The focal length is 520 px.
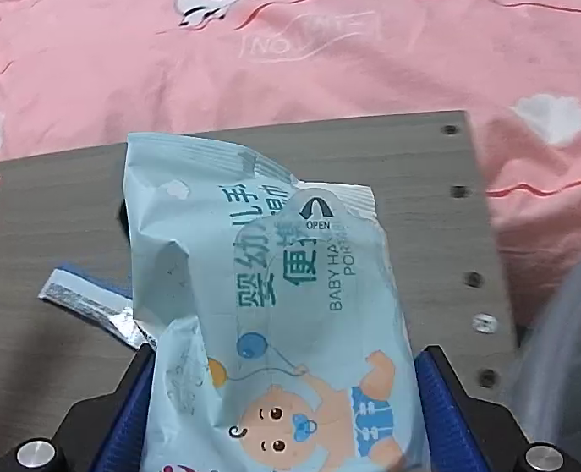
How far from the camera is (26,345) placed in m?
0.233

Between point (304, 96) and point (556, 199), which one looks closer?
point (556, 199)

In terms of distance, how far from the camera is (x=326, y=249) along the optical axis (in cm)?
10.8

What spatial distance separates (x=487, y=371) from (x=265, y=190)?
12.3 cm

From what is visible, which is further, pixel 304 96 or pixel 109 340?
pixel 304 96

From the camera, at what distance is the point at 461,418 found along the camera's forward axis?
88 mm

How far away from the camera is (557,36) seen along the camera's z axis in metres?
0.429

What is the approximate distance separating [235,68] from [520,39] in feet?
0.891

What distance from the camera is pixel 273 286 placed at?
10.4 centimetres

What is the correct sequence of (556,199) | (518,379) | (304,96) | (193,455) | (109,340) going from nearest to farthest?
1. (193,455)
2. (518,379)
3. (109,340)
4. (556,199)
5. (304,96)

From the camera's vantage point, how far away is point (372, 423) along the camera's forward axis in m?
0.097

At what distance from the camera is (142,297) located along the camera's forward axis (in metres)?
0.108

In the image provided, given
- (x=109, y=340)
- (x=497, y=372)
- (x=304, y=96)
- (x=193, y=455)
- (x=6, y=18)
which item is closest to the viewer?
(x=193, y=455)

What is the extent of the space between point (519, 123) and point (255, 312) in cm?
34.8

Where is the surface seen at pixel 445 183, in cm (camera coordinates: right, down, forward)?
(7.6, -2.6, 24.8)

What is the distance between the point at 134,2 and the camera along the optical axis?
644mm

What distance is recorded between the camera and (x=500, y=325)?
197 millimetres

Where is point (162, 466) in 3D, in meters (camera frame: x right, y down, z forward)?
(-0.024, 0.044, 0.090)

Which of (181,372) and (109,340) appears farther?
(109,340)

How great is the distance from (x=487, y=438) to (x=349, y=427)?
27mm

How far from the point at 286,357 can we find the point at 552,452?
54 millimetres

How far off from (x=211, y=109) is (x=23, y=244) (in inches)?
8.81

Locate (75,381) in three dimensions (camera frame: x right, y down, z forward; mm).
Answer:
(-98, 67, 216)
